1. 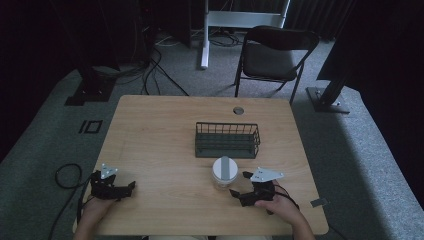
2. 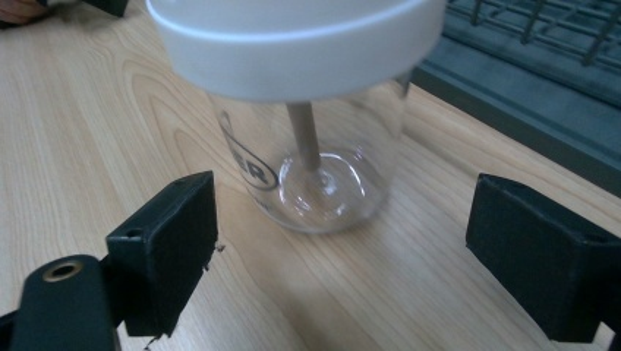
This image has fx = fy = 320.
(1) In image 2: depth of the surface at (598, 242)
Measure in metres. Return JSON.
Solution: {"estimate_m": 0.060}
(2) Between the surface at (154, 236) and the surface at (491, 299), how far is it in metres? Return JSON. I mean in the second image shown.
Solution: {"estimate_m": 0.126}
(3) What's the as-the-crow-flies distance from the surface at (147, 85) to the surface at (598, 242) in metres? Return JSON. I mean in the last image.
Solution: {"estimate_m": 0.268}
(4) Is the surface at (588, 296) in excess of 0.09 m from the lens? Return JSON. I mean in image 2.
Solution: {"estimate": false}
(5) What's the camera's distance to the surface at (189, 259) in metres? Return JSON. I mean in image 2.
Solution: {"estimate_m": 0.076}
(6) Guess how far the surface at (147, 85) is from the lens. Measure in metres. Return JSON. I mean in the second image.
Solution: {"estimate_m": 0.242}
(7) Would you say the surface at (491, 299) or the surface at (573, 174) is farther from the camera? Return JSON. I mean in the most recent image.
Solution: {"estimate": "surface at (573, 174)"}
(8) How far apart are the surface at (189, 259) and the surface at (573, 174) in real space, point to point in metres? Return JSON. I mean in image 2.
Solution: {"estimate_m": 0.181}
